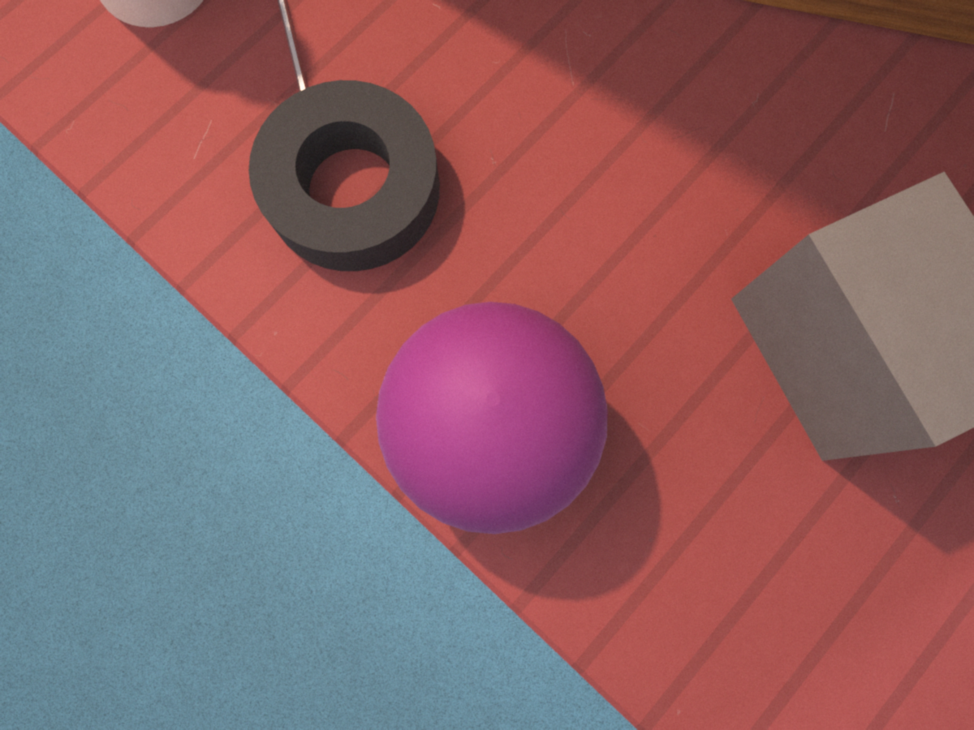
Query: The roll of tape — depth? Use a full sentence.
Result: In camera coordinates, the roll of tape has a depth of 23.8 cm.
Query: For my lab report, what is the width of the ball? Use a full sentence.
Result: The physical width of the ball comes out to 6.2 cm.
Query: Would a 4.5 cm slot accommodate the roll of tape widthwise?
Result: no
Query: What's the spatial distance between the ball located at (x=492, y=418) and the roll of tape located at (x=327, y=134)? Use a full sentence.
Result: The actual distance between the ball located at (x=492, y=418) and the roll of tape located at (x=327, y=134) is close to 13.2 cm.
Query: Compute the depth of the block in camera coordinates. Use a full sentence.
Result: Relative to the camera, the block sits at a depth of 17.8 cm.
